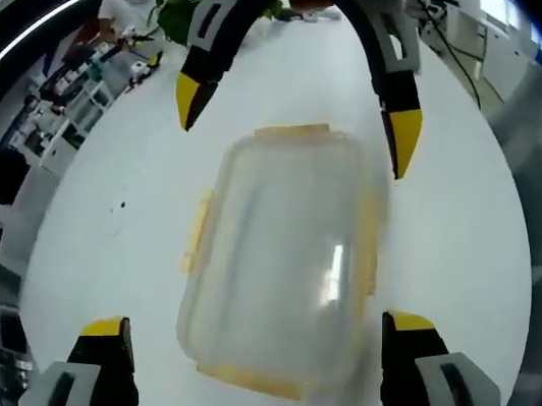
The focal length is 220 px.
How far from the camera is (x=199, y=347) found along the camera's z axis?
0.528 ft

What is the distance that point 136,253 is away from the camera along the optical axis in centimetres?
23.5

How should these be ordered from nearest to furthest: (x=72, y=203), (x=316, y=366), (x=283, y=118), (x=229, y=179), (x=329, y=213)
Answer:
1. (x=316, y=366)
2. (x=329, y=213)
3. (x=229, y=179)
4. (x=283, y=118)
5. (x=72, y=203)

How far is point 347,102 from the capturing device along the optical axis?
0.890 ft

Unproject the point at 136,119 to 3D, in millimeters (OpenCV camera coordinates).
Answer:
(-350, -229, 461)

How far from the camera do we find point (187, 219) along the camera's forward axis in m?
0.239

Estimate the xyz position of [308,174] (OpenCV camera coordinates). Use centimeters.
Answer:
(3.9, -3.0, 22.5)

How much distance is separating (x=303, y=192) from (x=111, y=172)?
398 mm

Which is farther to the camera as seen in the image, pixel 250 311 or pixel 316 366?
pixel 250 311

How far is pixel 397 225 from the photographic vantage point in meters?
0.175

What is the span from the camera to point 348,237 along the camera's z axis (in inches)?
7.11

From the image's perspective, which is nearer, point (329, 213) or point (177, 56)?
point (329, 213)

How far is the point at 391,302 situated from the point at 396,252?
0.143 ft

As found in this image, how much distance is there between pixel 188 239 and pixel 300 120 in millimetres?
204

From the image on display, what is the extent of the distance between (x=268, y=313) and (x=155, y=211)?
7.86 inches

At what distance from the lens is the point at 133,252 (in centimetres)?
23.7

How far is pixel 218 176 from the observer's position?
0.845ft

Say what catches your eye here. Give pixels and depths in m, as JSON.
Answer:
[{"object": "white counter", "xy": [129, 238], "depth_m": 0.252}]
